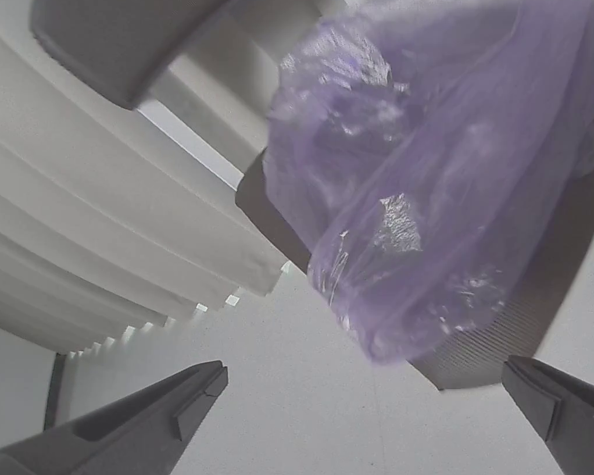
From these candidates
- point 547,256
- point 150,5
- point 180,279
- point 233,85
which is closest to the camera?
point 547,256

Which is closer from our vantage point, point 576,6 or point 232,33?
point 576,6

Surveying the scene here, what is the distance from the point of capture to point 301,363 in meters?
0.746

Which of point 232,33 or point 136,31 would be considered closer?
point 136,31

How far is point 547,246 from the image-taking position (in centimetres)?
13.4

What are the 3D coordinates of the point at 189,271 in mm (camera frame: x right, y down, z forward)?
(-308, 96, 857)

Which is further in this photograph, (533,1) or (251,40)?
(251,40)

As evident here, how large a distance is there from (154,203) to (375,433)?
25.71 inches

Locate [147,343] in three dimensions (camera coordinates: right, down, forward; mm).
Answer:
(-688, 480, 1305)

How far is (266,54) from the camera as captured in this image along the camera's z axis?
414 mm

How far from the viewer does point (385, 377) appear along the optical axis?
1.928 feet

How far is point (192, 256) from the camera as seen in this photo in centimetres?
73.8

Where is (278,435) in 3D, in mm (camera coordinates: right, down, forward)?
(-64, 493, 690)

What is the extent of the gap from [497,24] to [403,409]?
0.640 m

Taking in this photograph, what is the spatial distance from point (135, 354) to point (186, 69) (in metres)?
1.345

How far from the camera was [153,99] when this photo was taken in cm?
32.8

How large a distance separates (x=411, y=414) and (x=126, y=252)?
76.4 centimetres

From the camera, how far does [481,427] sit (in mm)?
419

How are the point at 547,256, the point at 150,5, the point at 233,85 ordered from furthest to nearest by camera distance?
the point at 233,85 > the point at 150,5 > the point at 547,256

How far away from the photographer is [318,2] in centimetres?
40.0

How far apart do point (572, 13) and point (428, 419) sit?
0.643 metres

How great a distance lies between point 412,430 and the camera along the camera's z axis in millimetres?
499

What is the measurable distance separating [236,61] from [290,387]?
2.365 feet
